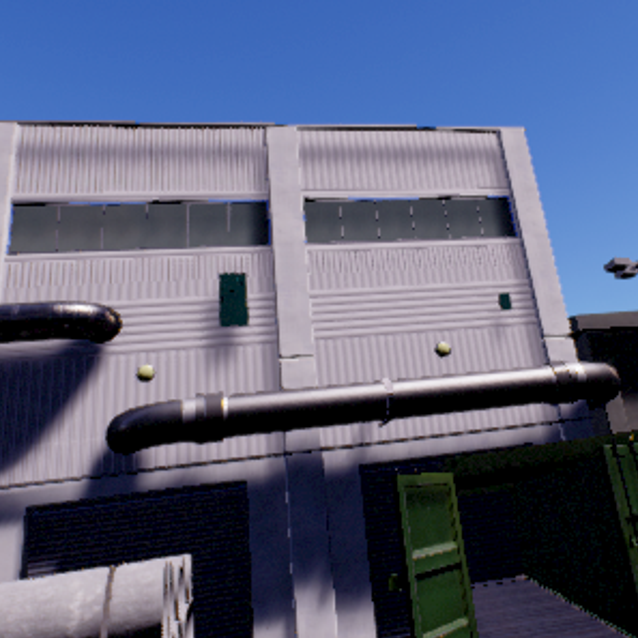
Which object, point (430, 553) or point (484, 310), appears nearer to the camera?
point (430, 553)

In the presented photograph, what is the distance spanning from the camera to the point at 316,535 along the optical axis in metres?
18.4

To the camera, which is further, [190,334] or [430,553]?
[190,334]

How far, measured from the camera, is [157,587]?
23.9 ft

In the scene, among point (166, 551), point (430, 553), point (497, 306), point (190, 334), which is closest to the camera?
point (430, 553)

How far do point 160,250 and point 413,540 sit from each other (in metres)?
16.0

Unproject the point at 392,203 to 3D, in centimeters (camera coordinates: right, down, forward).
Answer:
(242, -382, 2174)

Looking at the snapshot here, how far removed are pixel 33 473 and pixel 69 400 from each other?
1.81 meters

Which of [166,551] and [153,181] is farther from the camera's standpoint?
[153,181]

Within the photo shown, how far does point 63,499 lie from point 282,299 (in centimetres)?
714

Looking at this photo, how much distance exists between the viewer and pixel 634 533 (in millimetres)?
5511

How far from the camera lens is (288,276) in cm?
2029

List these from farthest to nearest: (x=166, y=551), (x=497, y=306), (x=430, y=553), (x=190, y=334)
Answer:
(x=497, y=306) > (x=190, y=334) > (x=166, y=551) > (x=430, y=553)

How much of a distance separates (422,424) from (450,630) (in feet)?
46.3

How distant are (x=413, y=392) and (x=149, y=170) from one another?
33.4 ft

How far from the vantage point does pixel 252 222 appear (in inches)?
827

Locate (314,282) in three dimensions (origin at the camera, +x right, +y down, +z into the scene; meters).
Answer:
(-0.02, -1.20, 20.54)

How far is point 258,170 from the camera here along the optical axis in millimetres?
21367

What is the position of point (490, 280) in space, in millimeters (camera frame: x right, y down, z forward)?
(5496, -1291, 21248)

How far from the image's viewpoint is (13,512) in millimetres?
18100

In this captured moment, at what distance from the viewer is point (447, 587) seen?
19.4 ft

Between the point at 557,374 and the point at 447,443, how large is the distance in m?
3.62

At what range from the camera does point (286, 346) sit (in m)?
19.7
